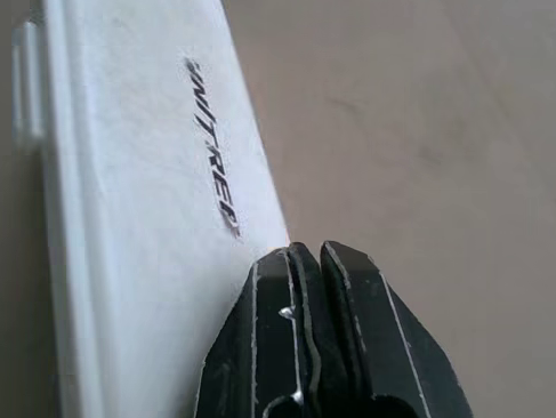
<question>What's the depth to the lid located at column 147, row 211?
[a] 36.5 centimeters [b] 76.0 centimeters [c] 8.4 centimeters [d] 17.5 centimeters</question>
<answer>c</answer>
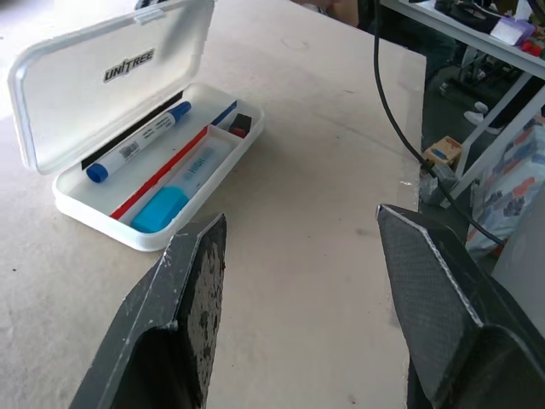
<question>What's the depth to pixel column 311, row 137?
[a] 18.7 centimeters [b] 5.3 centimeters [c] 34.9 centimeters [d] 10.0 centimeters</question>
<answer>c</answer>
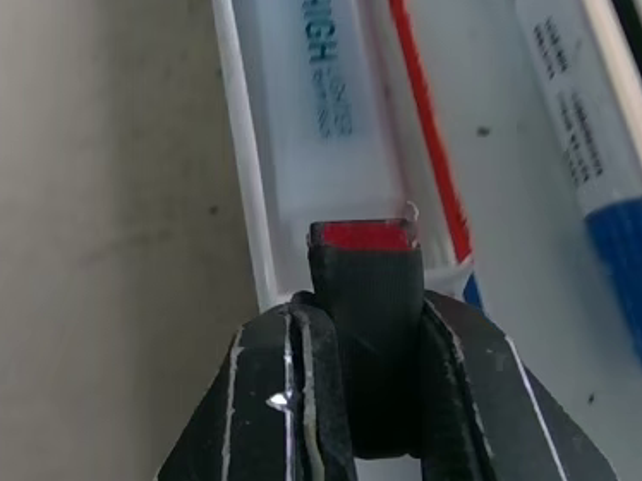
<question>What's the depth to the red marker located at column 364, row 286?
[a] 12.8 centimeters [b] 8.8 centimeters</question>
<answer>b</answer>
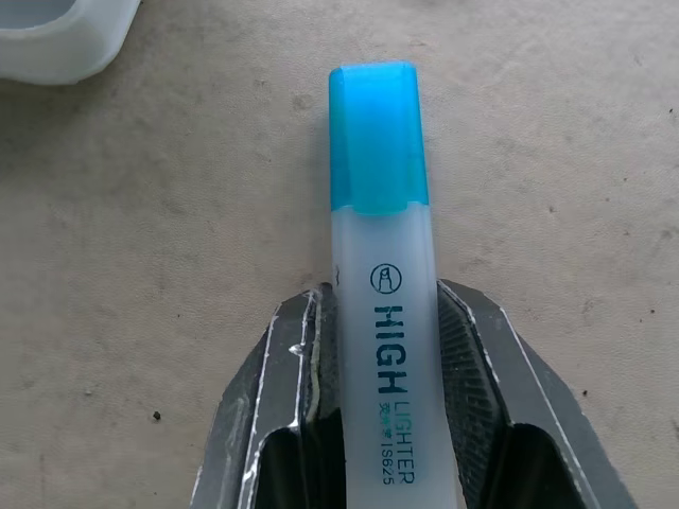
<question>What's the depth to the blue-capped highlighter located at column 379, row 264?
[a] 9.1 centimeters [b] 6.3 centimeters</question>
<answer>a</answer>
